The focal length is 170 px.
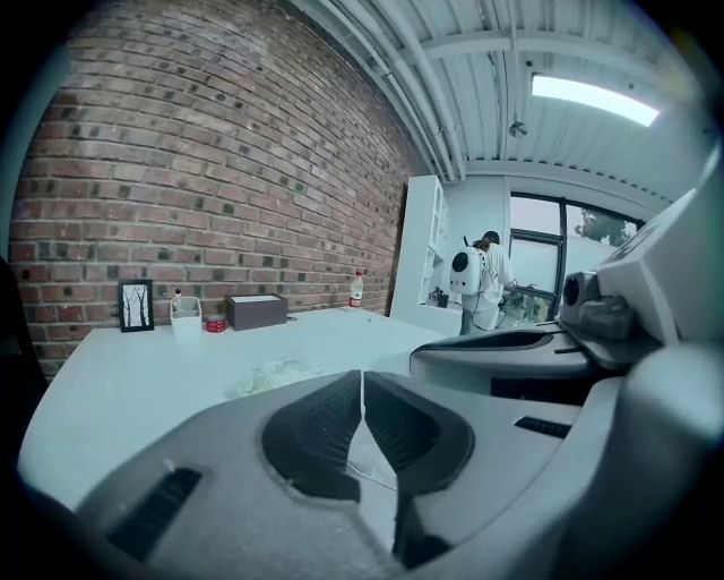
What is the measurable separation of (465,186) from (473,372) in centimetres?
290.1

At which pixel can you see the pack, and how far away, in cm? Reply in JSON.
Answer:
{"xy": [272, 374], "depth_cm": 22.9}

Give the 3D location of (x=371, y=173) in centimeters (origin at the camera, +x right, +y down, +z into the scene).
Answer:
(6.2, -78.2, 104.2)

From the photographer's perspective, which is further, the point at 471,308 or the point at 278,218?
the point at 471,308

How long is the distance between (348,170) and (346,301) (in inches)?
31.62

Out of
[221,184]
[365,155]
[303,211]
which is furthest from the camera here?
[365,155]

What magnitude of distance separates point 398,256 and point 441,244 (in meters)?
0.592

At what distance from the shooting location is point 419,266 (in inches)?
53.76

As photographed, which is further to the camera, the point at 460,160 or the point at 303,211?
the point at 460,160

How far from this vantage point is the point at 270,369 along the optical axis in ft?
0.788

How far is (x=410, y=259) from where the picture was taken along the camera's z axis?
139.9 centimetres

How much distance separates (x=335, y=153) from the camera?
0.772m

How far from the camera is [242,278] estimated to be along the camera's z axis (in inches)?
22.31

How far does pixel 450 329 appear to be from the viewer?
1.250 m

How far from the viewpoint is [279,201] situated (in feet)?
2.035

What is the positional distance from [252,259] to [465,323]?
169.0 cm

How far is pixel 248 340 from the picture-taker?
43.7 centimetres

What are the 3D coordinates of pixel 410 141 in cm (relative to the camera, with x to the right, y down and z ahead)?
(49.1, -152.4, 141.5)
